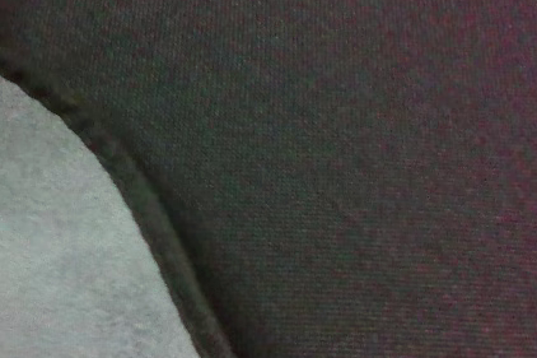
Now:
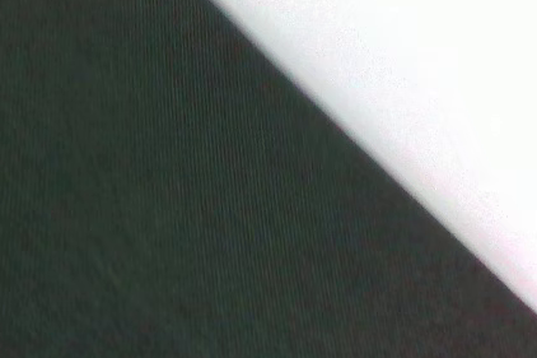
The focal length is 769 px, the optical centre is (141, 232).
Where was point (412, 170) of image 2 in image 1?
out of view
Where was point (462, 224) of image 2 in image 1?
out of view
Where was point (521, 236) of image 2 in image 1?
out of view
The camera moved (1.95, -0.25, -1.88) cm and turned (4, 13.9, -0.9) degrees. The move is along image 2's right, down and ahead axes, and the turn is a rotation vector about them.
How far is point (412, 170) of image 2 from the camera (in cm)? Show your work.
Same point in image 1: out of view, so can't triangulate
Estimated depth ≈ 35.6 cm
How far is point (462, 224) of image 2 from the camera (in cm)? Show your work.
Same point in image 1: out of view, so can't triangulate
Estimated depth ≈ 34.4 cm
